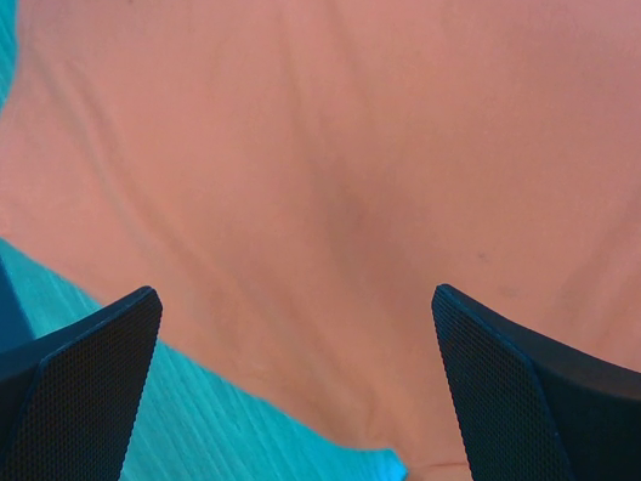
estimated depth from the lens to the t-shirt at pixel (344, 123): 29.1 centimeters
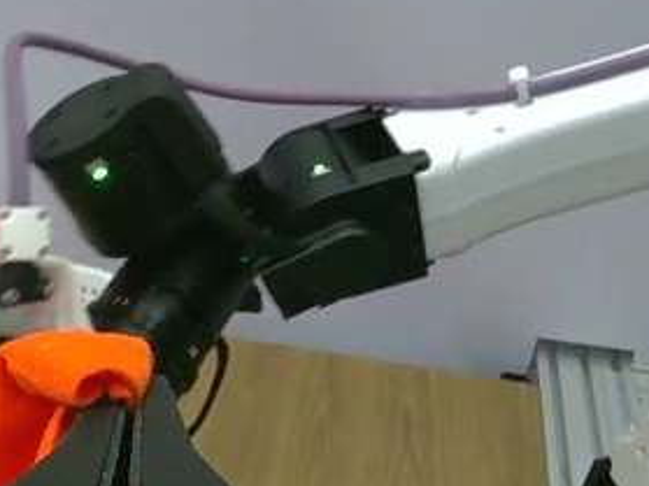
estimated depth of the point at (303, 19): 79.8 centimeters
